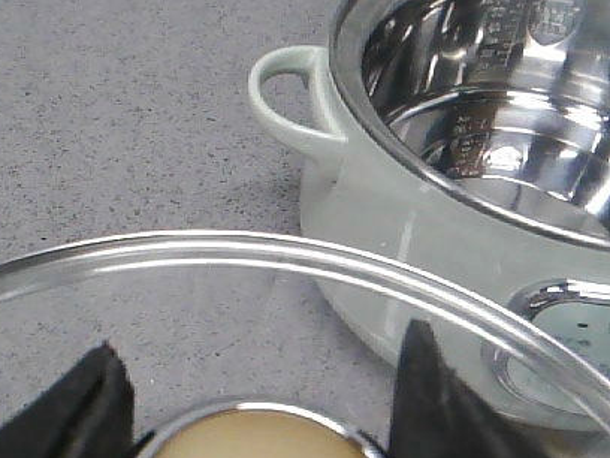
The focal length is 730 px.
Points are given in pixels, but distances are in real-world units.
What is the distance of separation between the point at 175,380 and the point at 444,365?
0.264 meters

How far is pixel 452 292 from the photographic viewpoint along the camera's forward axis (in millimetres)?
211

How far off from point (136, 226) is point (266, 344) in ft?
0.376

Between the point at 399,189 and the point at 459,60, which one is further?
the point at 459,60

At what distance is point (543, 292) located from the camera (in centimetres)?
27.2

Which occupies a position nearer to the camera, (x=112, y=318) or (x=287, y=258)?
(x=287, y=258)

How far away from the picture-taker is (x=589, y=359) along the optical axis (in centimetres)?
28.3

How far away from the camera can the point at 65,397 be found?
0.322ft

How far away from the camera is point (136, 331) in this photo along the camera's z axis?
37.7 centimetres

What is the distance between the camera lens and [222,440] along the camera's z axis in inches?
4.08

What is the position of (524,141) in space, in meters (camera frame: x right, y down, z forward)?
(0.134, -0.053, 0.457)

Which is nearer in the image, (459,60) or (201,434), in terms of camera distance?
(201,434)

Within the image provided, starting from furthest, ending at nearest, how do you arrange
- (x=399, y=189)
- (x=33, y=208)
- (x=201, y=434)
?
(x=33, y=208)
(x=399, y=189)
(x=201, y=434)

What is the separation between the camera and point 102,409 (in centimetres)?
10.2

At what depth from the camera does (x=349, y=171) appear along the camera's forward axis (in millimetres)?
310

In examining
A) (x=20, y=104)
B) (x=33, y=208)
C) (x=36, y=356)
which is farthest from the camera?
(x=20, y=104)

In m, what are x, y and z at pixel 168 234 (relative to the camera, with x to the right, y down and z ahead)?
(-0.037, 0.001, 0.198)

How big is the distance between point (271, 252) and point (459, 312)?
57 millimetres

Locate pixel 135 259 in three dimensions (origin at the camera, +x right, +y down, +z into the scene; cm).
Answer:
(-4.6, 0.8, 19.6)

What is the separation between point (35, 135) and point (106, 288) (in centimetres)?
14.7

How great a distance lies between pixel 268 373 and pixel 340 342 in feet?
0.139

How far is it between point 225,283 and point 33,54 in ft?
0.888

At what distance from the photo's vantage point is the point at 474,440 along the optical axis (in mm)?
95
